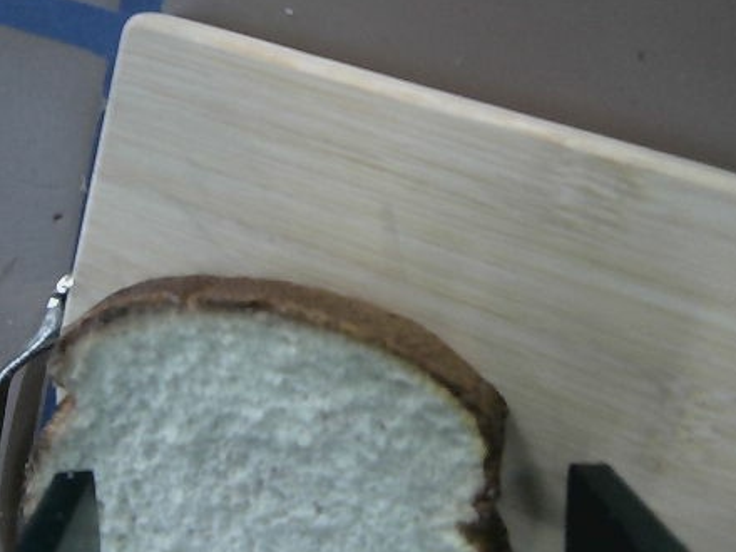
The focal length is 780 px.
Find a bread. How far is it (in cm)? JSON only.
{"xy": [283, 472], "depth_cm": 15.2}
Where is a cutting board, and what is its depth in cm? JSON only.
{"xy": [400, 188], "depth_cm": 14.7}
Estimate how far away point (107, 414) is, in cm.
16.0
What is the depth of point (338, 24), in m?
0.157
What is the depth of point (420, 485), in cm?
14.3
